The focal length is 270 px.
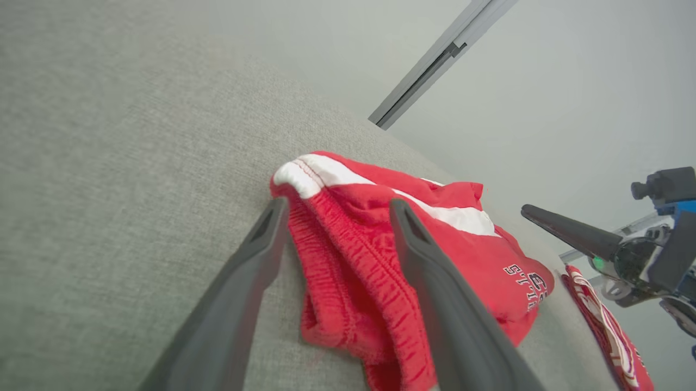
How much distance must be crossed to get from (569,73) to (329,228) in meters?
0.77

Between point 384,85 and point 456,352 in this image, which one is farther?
point 384,85

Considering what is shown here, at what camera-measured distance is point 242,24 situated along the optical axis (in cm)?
52.8

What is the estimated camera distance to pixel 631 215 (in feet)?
3.19

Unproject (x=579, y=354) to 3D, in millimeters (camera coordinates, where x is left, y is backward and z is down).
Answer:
(-285, -312, 207)

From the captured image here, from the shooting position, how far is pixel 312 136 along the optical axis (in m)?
0.24

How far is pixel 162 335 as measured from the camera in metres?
0.10

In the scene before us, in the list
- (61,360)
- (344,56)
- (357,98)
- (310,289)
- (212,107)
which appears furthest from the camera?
(357,98)

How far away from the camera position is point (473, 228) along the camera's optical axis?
0.28m

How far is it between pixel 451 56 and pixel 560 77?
0.28 meters

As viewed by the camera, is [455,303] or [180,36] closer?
[455,303]

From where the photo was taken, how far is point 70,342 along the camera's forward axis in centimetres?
8.3

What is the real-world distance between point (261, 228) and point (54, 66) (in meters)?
0.16

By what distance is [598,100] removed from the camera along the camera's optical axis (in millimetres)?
655

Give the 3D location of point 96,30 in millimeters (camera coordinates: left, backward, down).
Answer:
(170, -170, -106)

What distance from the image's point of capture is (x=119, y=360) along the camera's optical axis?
88 millimetres

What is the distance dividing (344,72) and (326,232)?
53.7cm

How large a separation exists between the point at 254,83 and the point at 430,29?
1.502 ft

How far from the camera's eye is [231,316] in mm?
60

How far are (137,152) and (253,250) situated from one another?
0.11 m

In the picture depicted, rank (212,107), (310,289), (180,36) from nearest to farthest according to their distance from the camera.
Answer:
(310,289) → (212,107) → (180,36)

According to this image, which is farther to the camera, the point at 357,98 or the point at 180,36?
the point at 357,98

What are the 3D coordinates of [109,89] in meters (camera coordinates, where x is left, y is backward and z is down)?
(0.138, -0.148, -0.056)
